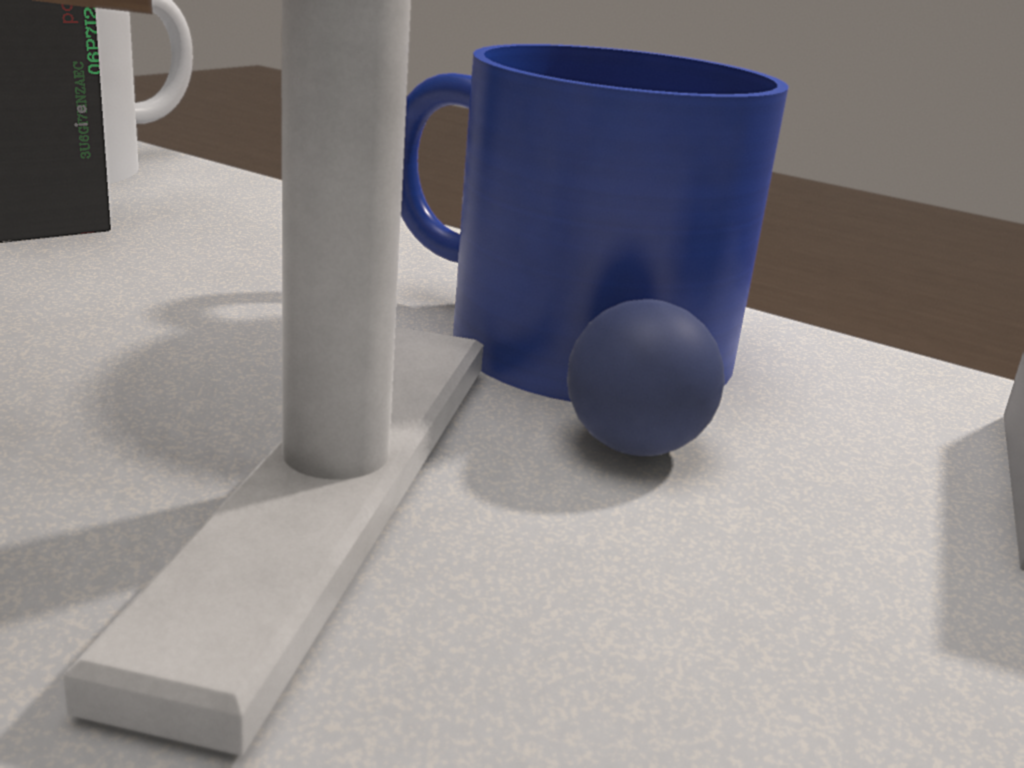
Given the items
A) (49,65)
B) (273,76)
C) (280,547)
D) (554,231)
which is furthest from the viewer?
(273,76)

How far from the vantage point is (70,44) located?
36.5cm

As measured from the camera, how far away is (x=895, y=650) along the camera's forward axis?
0.205m

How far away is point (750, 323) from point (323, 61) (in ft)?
0.726

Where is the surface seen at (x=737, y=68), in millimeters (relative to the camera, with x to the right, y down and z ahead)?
(70, -98, 322)

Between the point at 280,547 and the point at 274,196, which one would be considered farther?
the point at 274,196

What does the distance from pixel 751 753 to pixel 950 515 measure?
109 millimetres

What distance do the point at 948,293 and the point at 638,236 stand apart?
3296 millimetres

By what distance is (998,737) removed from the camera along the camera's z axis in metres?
0.185

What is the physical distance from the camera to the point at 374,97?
0.191 metres

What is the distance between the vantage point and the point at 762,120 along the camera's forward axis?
0.277 metres

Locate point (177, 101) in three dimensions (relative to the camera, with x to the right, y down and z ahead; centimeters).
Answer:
(-16.3, -13.8, 50.8)

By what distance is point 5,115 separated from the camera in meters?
0.360

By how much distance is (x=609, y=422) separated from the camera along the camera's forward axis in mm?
253

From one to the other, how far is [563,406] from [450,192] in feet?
11.978

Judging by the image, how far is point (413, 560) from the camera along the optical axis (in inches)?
8.59

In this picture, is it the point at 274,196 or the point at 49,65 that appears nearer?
the point at 49,65
